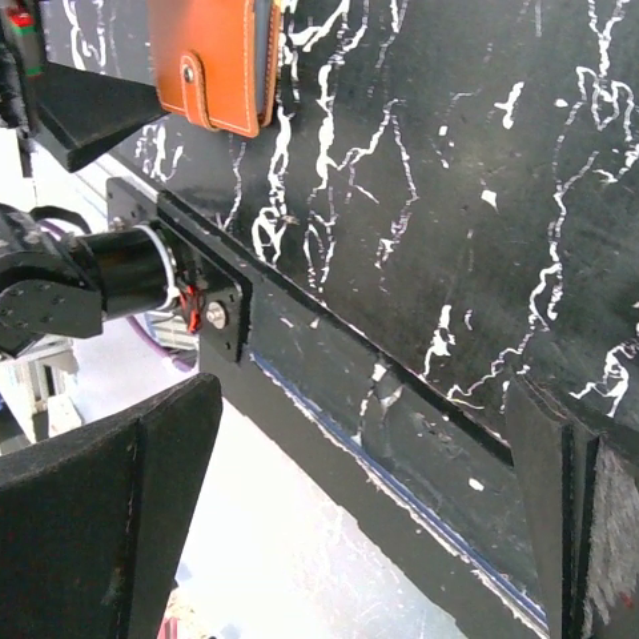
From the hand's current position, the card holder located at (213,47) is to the left.
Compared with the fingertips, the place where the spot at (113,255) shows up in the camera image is higher.
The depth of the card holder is 0.268 metres.
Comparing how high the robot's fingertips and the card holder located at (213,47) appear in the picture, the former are lower.
